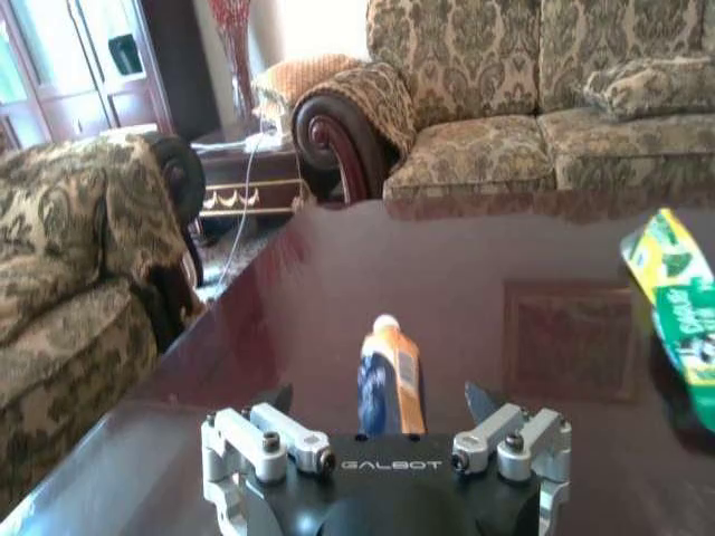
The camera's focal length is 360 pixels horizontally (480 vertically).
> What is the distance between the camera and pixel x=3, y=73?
2.38 m
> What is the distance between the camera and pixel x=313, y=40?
2.11 m
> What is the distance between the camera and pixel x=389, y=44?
1.67 m
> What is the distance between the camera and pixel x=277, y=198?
1.53 m
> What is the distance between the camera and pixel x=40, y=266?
0.83 m
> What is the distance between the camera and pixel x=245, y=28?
2.05 m
